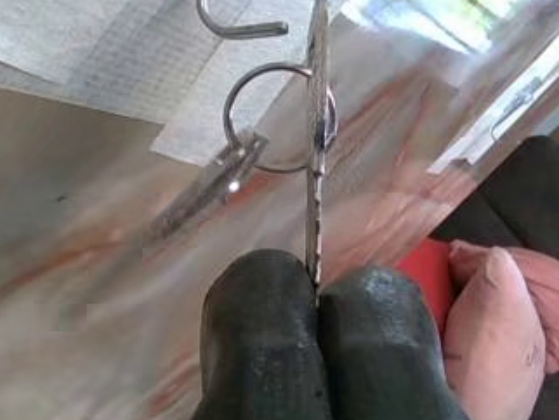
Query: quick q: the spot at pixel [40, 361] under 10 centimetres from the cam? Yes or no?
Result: No
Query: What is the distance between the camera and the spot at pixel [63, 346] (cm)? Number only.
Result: 18.0
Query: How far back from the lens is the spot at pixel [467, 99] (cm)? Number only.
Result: 30.9
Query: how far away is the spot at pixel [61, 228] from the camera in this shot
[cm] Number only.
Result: 13.8
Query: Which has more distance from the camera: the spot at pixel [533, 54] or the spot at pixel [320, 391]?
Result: spot at pixel [533, 54]
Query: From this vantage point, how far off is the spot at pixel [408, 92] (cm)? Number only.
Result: 23.8
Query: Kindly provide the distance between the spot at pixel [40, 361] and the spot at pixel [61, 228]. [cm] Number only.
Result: 5.7
